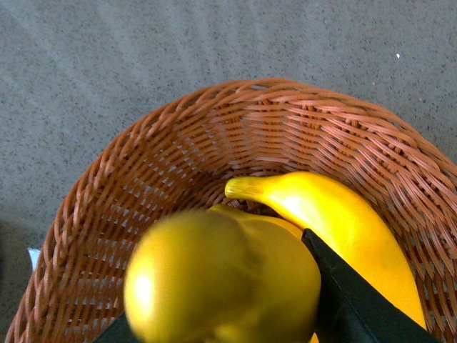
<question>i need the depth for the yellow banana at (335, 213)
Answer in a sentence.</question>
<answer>The yellow banana at (335, 213) sits 16 cm from the camera.</answer>
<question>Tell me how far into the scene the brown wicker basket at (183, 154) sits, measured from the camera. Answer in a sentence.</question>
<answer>The brown wicker basket at (183, 154) sits 19 cm from the camera.</answer>
